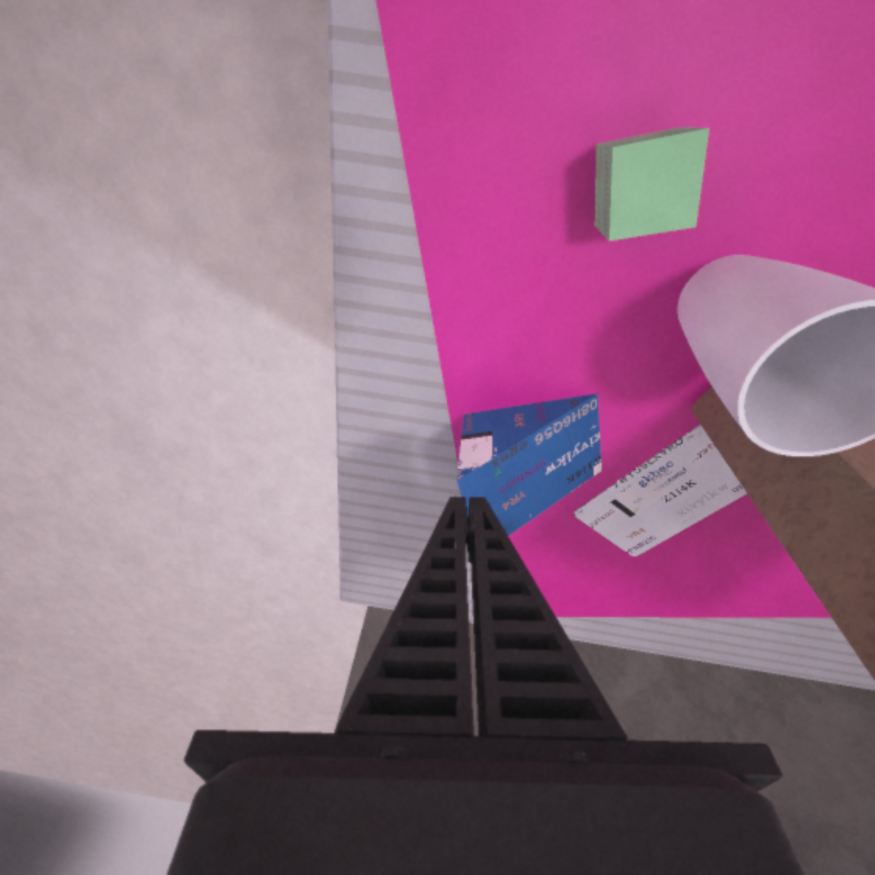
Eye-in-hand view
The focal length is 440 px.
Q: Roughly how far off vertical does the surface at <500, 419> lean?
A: 0 degrees
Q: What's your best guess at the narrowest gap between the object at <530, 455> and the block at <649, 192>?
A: 0.07 m
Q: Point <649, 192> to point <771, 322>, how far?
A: 0.05 m
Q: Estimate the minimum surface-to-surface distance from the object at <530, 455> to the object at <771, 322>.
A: 0.04 m
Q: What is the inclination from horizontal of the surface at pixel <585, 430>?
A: 38 degrees
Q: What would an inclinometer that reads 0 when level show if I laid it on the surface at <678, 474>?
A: 0 degrees
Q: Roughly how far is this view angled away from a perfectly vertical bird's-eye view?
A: 36 degrees
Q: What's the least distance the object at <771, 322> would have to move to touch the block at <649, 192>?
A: 0.02 m
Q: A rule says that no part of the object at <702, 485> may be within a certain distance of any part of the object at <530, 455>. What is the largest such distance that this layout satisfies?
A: 0.01 m
